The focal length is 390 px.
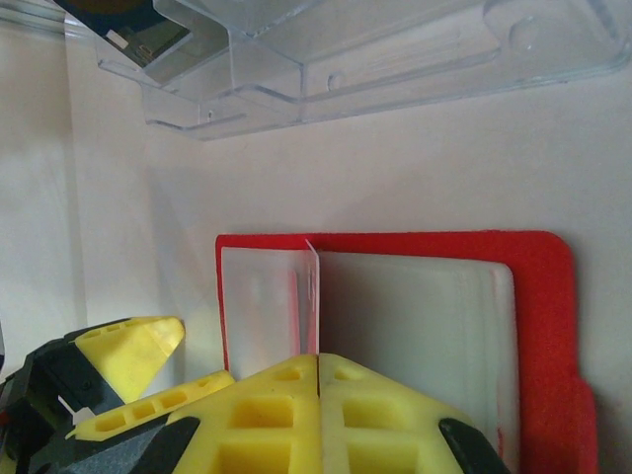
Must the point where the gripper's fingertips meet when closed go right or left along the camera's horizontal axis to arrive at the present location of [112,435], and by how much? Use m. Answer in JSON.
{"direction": "left", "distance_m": 0.074}

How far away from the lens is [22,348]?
22.77 inches

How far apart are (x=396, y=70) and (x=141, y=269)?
0.298 meters

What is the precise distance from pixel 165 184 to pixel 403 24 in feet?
0.709

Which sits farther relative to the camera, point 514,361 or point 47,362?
point 47,362

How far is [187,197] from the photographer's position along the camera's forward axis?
9.73 inches

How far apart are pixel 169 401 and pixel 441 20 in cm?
16.8

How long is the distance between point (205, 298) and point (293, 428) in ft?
0.587

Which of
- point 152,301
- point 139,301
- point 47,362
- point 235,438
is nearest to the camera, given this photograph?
point 235,438

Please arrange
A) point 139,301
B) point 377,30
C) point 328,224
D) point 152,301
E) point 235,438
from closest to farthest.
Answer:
point 235,438 < point 377,30 < point 328,224 < point 152,301 < point 139,301

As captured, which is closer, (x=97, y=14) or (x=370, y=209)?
(x=370, y=209)

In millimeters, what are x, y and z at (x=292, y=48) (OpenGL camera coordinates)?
(-8, 73, -151)

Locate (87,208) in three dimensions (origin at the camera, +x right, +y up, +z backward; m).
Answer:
(-0.326, 0.041, -0.554)

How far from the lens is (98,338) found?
9.38 inches

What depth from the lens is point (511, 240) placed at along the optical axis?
88 mm

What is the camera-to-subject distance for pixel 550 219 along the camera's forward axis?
83mm

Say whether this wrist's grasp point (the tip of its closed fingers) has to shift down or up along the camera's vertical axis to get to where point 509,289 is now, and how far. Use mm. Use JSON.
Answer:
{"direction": "up", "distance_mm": 22}

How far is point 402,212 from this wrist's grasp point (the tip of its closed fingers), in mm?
52

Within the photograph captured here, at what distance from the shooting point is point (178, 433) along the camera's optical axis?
0.198 ft

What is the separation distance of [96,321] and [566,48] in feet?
1.966

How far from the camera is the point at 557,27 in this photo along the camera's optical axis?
8.0cm

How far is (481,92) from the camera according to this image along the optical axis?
9.3 centimetres

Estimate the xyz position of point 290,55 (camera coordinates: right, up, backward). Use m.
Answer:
(-0.009, 0.071, -0.152)

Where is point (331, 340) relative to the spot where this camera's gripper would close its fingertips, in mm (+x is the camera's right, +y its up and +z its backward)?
(5, -2, -39)

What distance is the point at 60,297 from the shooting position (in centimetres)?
61.8

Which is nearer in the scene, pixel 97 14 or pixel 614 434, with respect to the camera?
pixel 614 434

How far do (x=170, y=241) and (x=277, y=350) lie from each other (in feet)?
0.502
